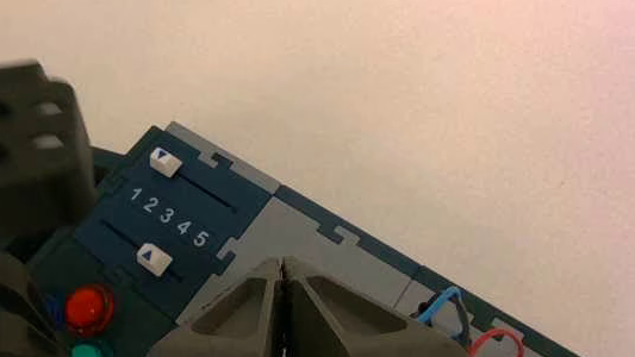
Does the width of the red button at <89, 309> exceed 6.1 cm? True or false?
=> False.
